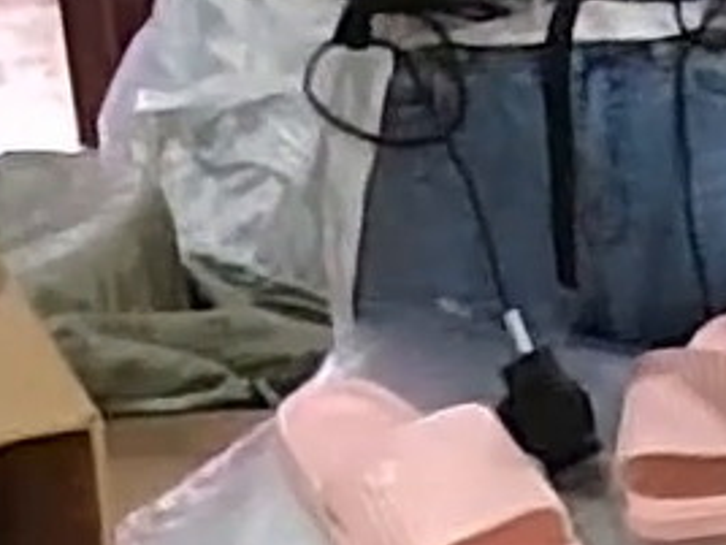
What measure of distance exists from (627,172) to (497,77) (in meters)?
0.108

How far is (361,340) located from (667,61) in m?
0.302

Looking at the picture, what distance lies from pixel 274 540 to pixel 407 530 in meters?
0.101

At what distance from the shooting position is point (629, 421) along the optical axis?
103.1 cm

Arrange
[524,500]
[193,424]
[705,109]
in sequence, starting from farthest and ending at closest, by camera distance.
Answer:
[193,424] → [705,109] → [524,500]

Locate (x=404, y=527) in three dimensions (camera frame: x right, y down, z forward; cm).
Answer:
(2.3, 13.6, 94.1)

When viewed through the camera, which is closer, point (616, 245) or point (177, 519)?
point (177, 519)

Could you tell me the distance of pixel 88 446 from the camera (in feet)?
2.367

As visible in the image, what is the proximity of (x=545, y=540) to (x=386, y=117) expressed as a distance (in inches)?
15.51

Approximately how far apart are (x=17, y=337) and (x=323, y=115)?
0.522m

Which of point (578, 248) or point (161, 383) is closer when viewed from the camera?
point (578, 248)

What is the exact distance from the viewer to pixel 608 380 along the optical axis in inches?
45.62

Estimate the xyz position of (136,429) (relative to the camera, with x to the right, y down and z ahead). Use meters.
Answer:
(-0.170, 0.118, 1.335)

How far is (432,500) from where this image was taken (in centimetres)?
96.0

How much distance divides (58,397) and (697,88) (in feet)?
1.919

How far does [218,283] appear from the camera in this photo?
5.813 ft

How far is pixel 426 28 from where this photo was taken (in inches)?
46.46

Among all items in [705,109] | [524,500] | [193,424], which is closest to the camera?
[524,500]

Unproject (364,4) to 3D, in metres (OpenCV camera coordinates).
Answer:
(0.001, -0.181, 1.191)

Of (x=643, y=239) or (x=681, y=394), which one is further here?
(x=643, y=239)

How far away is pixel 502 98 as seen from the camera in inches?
46.25

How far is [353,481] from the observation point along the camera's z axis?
0.991 meters

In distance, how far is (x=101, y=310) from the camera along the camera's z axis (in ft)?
4.467
